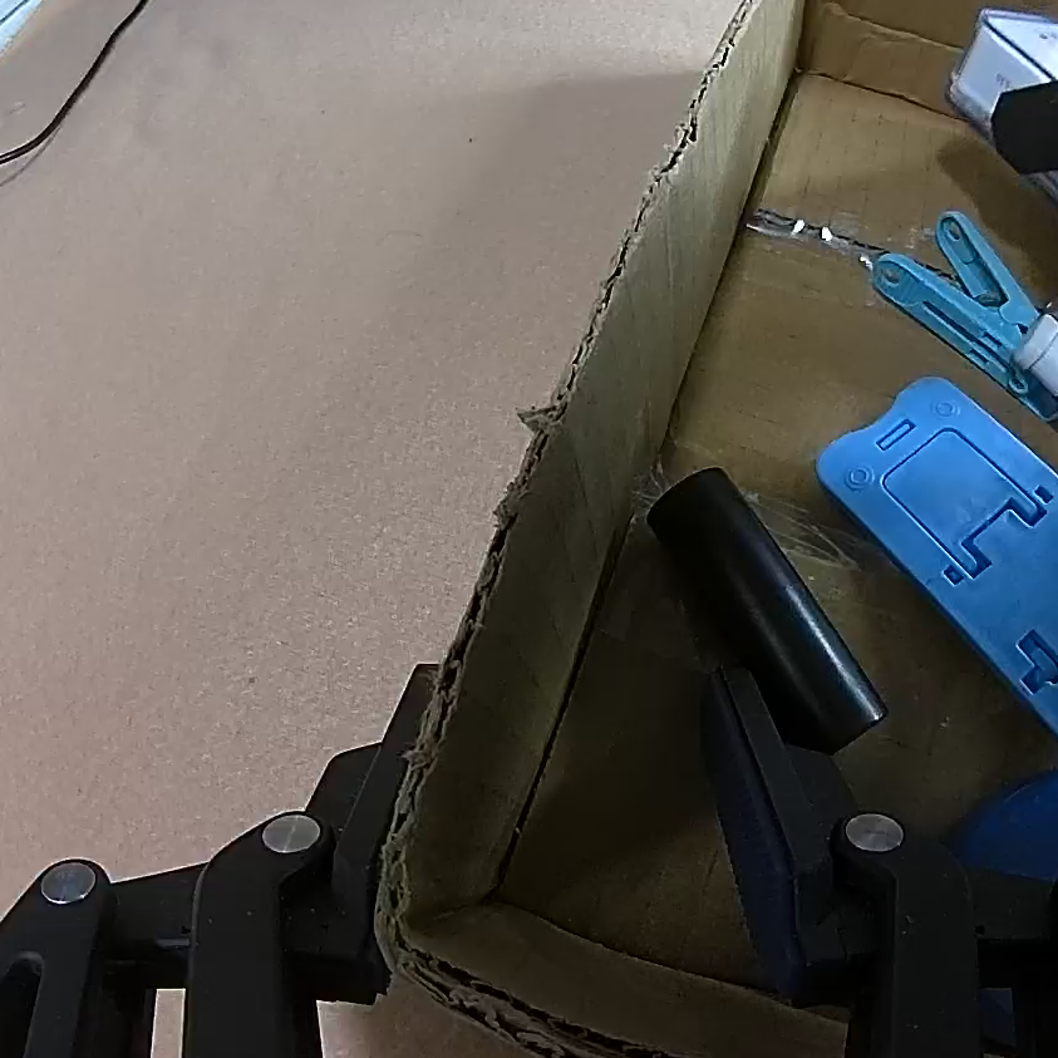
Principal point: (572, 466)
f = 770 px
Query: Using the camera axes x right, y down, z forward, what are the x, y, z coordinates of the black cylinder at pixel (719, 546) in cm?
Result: (2.3, 1.1, 12.5)
